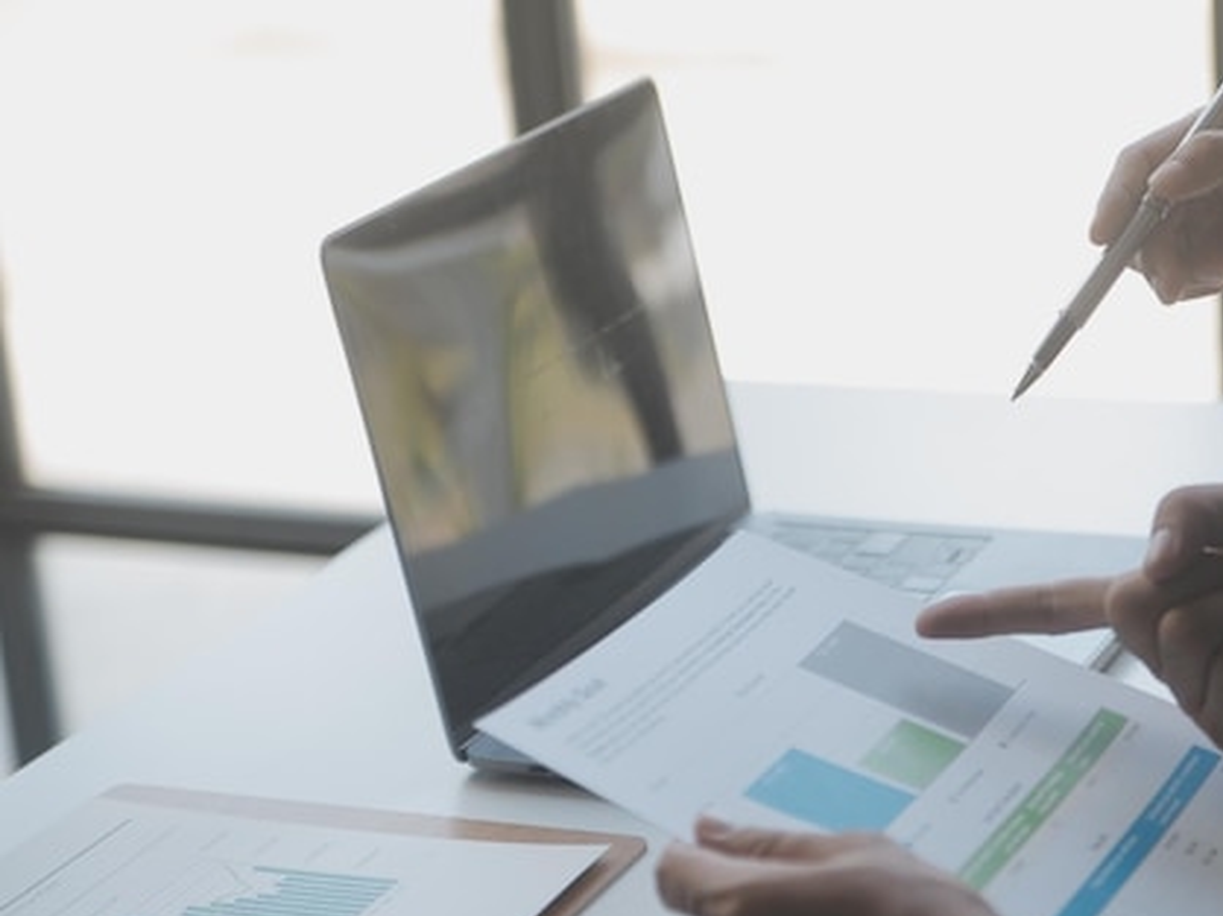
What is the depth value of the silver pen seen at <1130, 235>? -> Roughly 141.3 centimeters
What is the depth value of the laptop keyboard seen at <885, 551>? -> Roughly 147.5 centimeters
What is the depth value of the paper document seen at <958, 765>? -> Roughly 122.9 centimeters
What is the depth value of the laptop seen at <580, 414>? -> Roughly 139.0 centimeters
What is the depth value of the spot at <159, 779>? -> Roughly 133.4 centimeters
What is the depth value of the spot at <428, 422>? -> Roughly 130.8 centimeters
